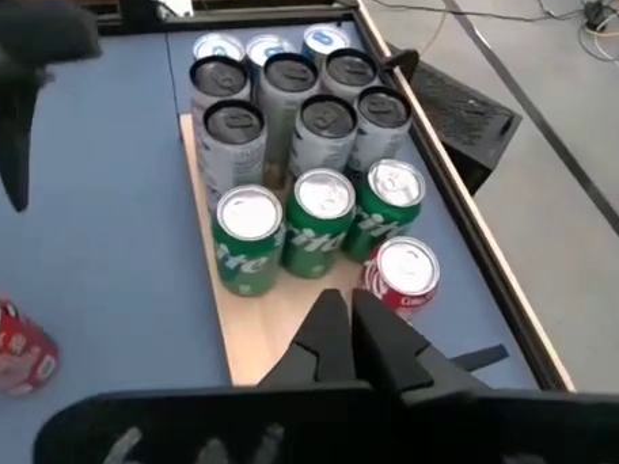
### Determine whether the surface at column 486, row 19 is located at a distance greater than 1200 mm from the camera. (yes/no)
Yes.

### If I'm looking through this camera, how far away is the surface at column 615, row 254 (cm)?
About 165.4 cm from the camera.

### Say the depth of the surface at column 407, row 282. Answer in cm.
Close to 36.6 cm.

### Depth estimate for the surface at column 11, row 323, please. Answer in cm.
Approximately 34.9 cm.

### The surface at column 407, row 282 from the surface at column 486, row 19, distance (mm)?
Just about 2531 mm.

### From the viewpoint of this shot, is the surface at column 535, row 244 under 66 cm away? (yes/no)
No.

